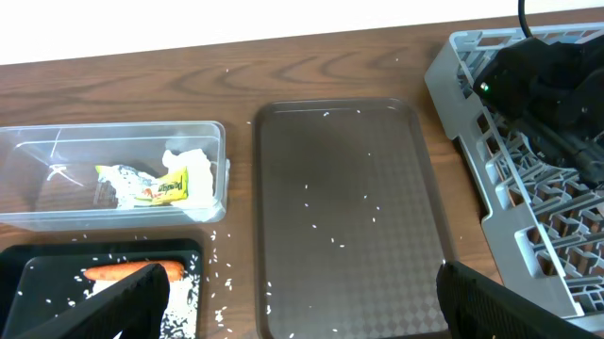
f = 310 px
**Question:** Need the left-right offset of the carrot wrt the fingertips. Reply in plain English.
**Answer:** It's 265 mm to the left.

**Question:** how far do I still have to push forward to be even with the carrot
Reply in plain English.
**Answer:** Roughly 241 mm.

